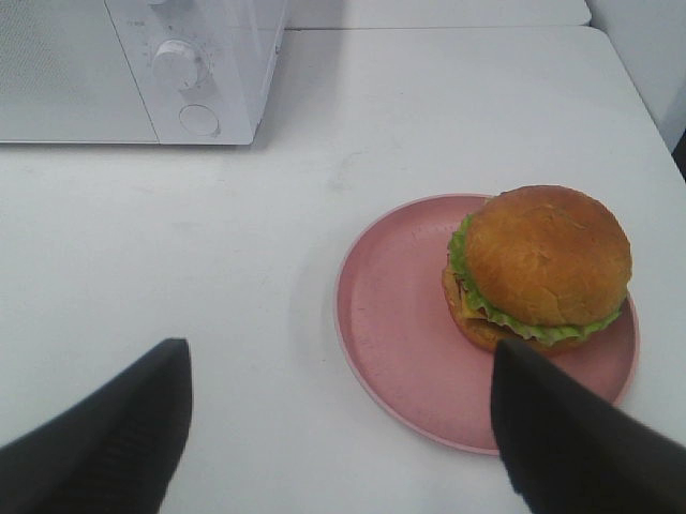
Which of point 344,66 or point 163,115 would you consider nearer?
point 163,115

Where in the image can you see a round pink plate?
[391, 322]

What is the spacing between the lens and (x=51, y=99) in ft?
1.63

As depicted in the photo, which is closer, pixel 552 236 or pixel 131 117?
pixel 552 236

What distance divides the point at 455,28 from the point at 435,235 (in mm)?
362

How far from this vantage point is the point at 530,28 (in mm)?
684

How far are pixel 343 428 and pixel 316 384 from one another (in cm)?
3.6

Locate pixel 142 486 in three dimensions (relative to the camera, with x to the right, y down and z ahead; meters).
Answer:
(-0.034, 0.042, 0.091)

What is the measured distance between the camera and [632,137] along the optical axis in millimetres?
538

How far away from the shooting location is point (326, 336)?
0.40 metres

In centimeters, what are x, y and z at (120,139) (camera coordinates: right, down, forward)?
(-21.8, -9.5, 52.8)

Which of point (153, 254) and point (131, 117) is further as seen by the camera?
point (131, 117)

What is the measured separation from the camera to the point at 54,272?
0.45 metres

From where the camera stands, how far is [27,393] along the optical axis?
378 millimetres

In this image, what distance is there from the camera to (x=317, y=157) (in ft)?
1.75

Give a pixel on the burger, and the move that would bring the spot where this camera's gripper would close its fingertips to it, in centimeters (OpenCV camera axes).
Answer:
(541, 269), offset (12.0, -1.1, 20.3)

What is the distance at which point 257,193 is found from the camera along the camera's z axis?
19.79 inches

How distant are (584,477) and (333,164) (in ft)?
1.50

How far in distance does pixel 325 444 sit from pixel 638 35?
55.5 centimetres
